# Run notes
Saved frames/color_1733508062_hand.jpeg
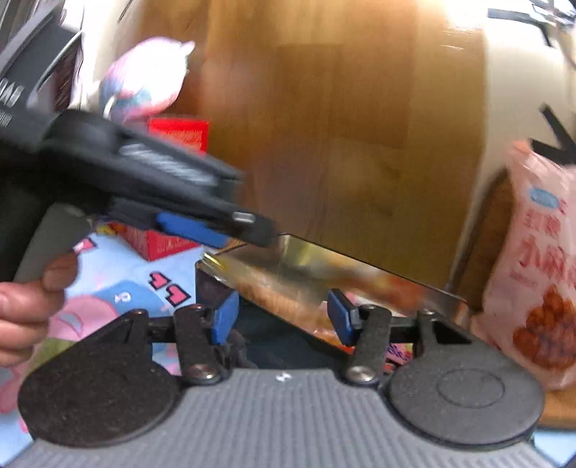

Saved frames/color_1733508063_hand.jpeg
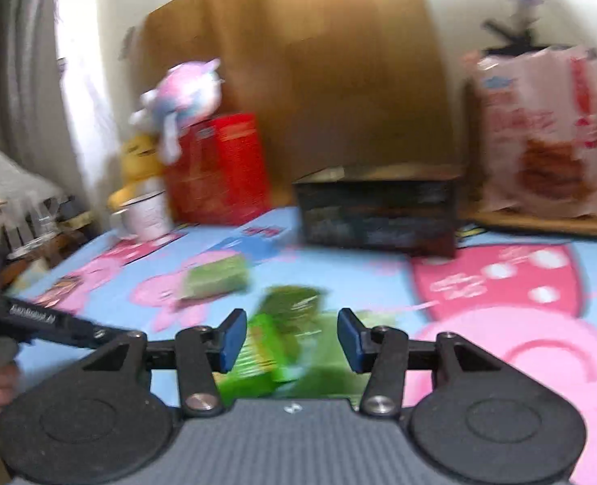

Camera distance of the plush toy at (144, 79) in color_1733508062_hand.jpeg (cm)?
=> 29.6 cm.
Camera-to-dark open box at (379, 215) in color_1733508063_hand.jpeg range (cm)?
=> 30.5 cm.
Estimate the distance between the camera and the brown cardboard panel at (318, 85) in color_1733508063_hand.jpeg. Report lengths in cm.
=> 46.4 cm.
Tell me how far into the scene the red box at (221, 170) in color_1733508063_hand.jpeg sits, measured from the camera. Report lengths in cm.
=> 48.7 cm.
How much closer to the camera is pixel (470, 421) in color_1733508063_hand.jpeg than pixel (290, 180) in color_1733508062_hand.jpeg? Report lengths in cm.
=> 30.6 cm.
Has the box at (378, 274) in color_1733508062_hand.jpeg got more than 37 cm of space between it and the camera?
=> No.
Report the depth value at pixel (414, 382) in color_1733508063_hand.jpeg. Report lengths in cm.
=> 15.0 cm.
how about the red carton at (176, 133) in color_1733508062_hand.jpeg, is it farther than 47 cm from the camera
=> No.
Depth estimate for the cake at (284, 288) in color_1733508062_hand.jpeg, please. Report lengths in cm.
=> 17.2 cm.
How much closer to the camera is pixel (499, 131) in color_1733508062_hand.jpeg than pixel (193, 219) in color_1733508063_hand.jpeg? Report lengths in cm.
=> 37.6 cm.
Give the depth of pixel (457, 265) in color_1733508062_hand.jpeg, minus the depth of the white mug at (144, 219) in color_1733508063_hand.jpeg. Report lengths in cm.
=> -25.4 cm.
